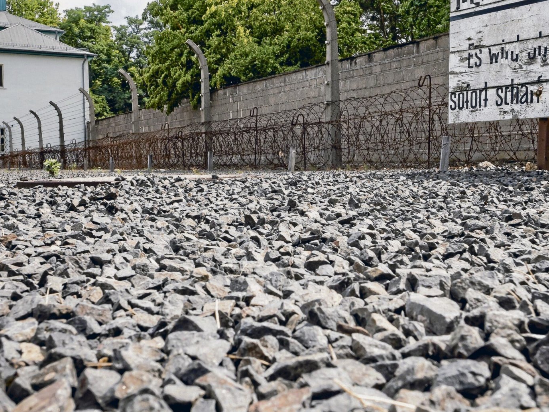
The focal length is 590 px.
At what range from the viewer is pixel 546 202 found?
393 cm

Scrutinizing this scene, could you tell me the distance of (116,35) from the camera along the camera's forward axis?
47.0m

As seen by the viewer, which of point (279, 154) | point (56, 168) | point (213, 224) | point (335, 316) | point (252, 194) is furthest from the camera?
point (279, 154)

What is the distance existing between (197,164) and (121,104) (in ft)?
93.0

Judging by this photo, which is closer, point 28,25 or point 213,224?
point 213,224

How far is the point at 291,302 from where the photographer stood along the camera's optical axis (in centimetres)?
189

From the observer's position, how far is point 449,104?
7076 millimetres

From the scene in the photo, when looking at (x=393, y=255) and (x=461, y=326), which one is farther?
(x=393, y=255)

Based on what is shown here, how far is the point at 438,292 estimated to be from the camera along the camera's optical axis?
192 cm

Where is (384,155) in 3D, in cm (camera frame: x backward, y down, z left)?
(-1030, -90, -194)

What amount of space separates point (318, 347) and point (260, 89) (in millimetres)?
13438

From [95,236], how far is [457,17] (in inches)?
215

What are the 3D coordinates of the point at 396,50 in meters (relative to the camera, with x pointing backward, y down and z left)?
(-10.29, -2.76, -2.17)

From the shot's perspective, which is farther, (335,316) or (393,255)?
(393,255)

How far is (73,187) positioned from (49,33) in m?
33.3

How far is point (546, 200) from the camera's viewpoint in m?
4.06

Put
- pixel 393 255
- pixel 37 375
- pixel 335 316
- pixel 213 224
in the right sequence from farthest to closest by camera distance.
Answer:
pixel 213 224 > pixel 393 255 > pixel 335 316 > pixel 37 375

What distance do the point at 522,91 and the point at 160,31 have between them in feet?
59.8

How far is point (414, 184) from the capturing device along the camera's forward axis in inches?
219

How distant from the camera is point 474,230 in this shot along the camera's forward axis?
2.97 m

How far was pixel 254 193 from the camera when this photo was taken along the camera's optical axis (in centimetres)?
530

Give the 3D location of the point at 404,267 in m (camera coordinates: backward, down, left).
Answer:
(-2.31, 0.24, -0.52)

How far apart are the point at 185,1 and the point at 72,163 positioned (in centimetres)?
834
